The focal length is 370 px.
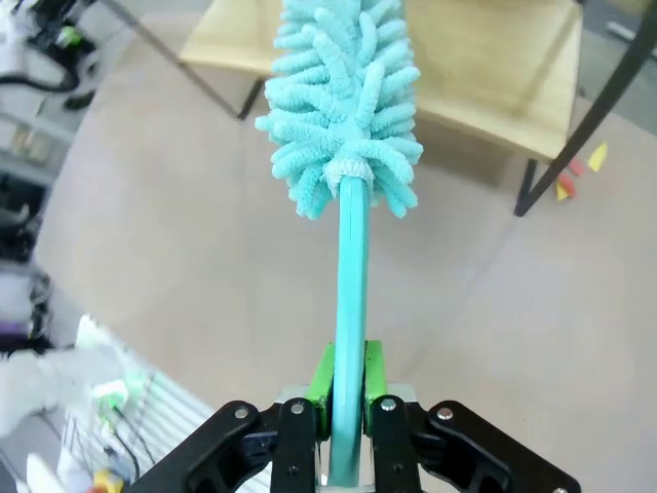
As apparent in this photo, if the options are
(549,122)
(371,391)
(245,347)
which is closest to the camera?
(371,391)

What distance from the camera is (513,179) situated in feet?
1.278

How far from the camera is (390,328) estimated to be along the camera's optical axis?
0.425 m

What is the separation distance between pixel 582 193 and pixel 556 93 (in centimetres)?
17.8

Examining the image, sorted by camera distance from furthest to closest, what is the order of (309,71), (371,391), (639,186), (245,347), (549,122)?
(245,347)
(639,186)
(549,122)
(309,71)
(371,391)

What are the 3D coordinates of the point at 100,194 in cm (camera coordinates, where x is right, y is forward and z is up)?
(-43.3, 65.1, 12.4)

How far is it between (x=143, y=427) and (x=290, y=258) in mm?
548

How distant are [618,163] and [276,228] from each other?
451mm

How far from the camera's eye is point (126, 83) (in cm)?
66.5

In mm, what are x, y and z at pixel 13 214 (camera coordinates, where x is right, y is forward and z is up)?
(-1762, 1645, 249)

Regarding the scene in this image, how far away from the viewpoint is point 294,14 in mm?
142

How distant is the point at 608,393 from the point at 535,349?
0.378 ft

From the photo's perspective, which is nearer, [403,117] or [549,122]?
[403,117]

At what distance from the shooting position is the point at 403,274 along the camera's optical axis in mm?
427

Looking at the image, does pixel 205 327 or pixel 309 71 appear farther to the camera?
pixel 205 327

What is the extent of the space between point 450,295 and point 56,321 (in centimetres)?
232.2

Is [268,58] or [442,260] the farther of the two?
[442,260]

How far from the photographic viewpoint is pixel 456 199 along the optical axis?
413 mm

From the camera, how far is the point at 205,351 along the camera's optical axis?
0.518 meters

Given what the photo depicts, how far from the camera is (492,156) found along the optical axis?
0.401m

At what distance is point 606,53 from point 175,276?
722 millimetres

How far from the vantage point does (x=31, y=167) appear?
67.26 inches

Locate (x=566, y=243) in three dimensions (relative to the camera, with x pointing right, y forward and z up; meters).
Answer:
(0.279, 0.359, 0.015)
